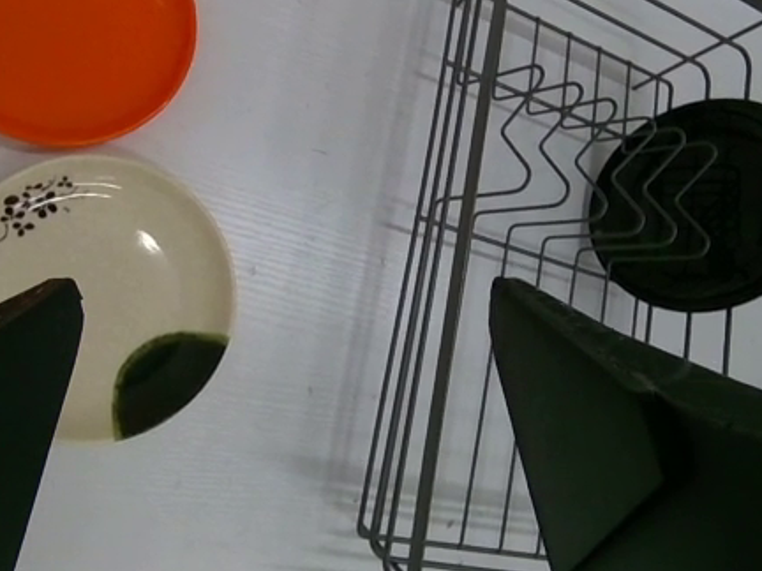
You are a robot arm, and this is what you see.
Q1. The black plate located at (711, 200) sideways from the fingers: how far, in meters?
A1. Right by 0.275 m.

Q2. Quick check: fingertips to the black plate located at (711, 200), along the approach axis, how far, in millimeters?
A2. 212 mm.

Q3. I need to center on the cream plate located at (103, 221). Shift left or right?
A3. Left.

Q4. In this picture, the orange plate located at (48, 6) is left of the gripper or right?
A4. Left.

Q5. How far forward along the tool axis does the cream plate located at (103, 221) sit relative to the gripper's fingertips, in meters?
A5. 0.156 m.

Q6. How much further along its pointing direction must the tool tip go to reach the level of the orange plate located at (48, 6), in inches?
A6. 9.9 in.

